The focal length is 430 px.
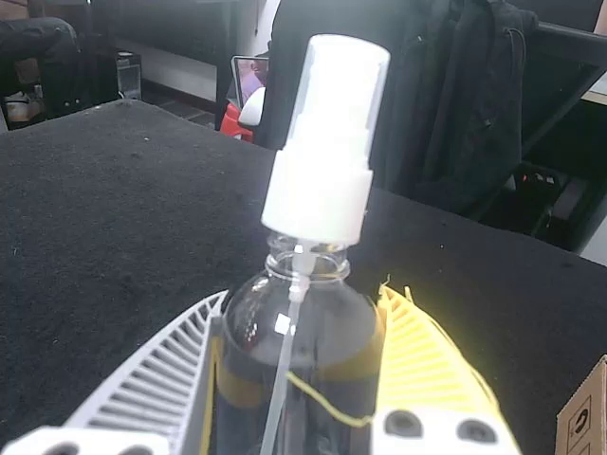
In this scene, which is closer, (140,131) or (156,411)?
(156,411)

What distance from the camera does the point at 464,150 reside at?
1.959ft

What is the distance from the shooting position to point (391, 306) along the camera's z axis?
11.5 centimetres

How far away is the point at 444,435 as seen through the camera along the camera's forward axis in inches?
2.86

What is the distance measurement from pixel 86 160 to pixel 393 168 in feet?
1.341

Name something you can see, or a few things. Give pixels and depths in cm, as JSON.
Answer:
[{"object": "capped bottle", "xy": [285, 352], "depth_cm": 9.7}]

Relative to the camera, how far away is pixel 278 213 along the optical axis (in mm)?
102

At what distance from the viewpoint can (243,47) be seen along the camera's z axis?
7.113ft

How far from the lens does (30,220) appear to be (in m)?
0.369

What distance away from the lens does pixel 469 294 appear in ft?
1.232

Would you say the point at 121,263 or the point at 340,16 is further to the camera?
the point at 340,16

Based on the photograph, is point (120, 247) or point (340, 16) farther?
point (340, 16)

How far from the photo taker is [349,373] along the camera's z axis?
0.327ft

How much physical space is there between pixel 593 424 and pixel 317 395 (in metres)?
0.191

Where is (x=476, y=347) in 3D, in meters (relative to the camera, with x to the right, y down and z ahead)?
(0.138, 0.094, 0.326)

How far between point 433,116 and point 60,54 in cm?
178.6

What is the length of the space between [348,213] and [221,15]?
7.425 feet

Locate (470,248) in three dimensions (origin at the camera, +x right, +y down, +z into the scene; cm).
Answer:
(18.0, 2.6, 43.6)
